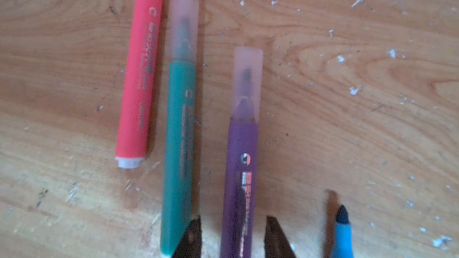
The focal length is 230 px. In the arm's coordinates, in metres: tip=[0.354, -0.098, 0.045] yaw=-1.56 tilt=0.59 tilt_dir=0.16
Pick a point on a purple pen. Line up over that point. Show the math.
Purple pen: pixel (240, 152)
Where the gripper would land: (229, 217)
Offset right in the picture ~ 0.005 m
Offset up in the picture ~ 0.029 m
Picture right, in the arm's axes = (cos(yaw), sin(yaw)) = (cos(-1.56), sin(-1.56)) = (0.011, -1.000)
Picture up, in the arm's axes = (-sin(yaw), cos(yaw)) = (1.000, 0.011)
Move = offset right * picture right + offset up * picture up = 0.005 * (0.011, -1.000) + 0.029 * (1.000, 0.011) = (0.029, -0.005) m
Target = tip + move = (0.354, -0.098) + (0.029, -0.005) = (0.383, -0.103) m
Length of the move = sqrt(0.029**2 + (-0.005)**2) = 0.029 m
Lined up to begin with (within 0.02 m)? 0.029 >= 0.02, so no
